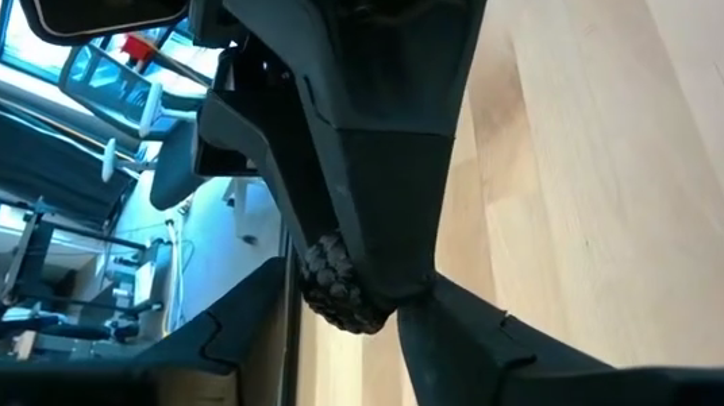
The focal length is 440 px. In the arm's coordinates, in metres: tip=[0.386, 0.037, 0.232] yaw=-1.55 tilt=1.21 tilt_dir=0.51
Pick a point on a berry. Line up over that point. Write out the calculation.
Berry: at (343, 285)
Spot straight below the gripper: (670, 395)
Error right in the picture ≈ 0.015 m (measured parallel to the ground, though from here the point appears left of the landing spot)
Error up in the picture ≈ -0.012 m (measured parallel to the ground, though from here the point appears above the landing spot)
Picture right, in the arm's axes = (cos(yaw), sin(yaw)) = (cos(-1.55), sin(-1.55)) = (0.021, -1.000)
Picture up, in the arm's axes = (-sin(yaw), cos(yaw)) = (1.000, 0.021)
Move = error right × picture right + error up × picture up = 0.015 × (0.021, -1.000) + (-0.012) × (1.000, 0.021) = (-0.012, -0.015) m
New position = tip + move = (0.386, 0.037) + (-0.012, -0.015) = (0.374, 0.022) m
Length of the move = √((-0.012)² + (-0.015)²) = 0.019 m
Already lined up (within 0.02 m)? 0.019 < 0.02, so yes
